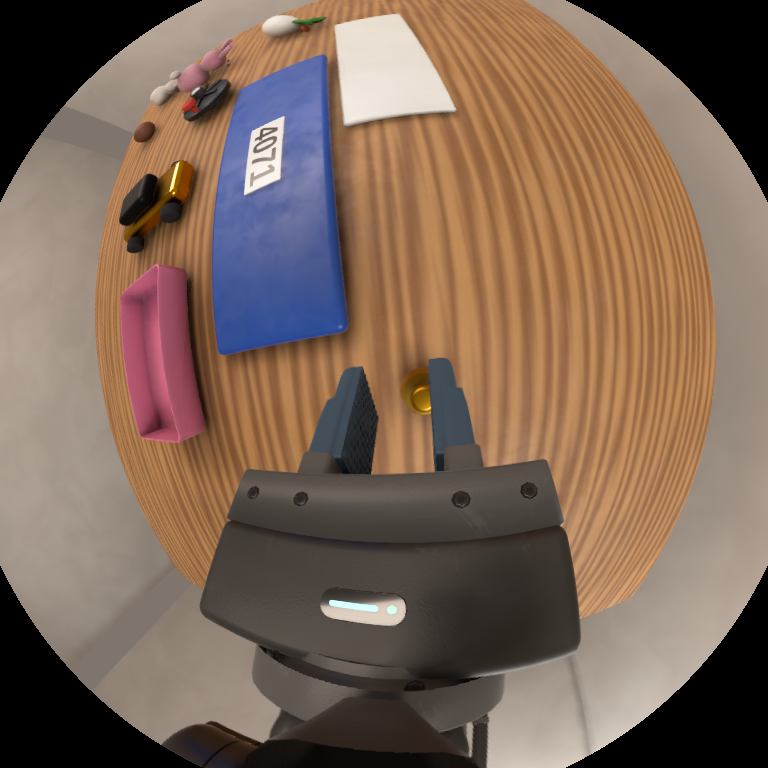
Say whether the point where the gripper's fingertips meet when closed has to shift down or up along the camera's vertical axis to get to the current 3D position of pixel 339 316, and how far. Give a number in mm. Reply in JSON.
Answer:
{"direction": "up", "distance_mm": 62}

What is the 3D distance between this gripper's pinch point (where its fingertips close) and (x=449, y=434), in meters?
0.054

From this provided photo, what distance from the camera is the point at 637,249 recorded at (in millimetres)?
158

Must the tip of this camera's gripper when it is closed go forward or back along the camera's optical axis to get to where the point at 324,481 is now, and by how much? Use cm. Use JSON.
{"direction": "back", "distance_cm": 6.3}

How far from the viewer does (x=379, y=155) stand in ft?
0.628

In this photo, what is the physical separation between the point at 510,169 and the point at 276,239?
0.249 metres

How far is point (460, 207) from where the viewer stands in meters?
0.192

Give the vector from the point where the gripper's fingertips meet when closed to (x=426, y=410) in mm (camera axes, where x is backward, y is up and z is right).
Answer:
(-64, -17, 24)

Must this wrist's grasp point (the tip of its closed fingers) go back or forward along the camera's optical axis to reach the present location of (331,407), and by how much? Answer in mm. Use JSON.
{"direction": "back", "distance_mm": 29}

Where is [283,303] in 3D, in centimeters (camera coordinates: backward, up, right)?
(-21.9, 7.5, -9.4)

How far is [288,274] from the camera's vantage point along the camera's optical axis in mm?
213

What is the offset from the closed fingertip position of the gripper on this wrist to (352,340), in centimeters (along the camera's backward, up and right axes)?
(-10.2, 4.4, -3.8)

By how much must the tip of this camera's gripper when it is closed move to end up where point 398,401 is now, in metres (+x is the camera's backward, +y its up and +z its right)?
(-0.105, -0.012, 0.005)

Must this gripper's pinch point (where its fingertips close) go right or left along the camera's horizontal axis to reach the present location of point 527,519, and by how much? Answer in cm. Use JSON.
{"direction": "right", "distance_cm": 2.5}

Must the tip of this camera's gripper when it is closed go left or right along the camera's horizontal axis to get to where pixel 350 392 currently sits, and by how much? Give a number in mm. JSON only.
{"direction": "left", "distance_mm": 23}

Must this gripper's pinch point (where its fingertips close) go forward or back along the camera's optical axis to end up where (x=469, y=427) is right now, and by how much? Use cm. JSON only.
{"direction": "back", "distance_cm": 5.0}

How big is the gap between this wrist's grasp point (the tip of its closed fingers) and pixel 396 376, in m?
0.102

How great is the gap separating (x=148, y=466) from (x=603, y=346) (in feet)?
2.490

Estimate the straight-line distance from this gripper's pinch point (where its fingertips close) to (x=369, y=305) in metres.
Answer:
0.122

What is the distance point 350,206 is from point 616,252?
0.942 ft
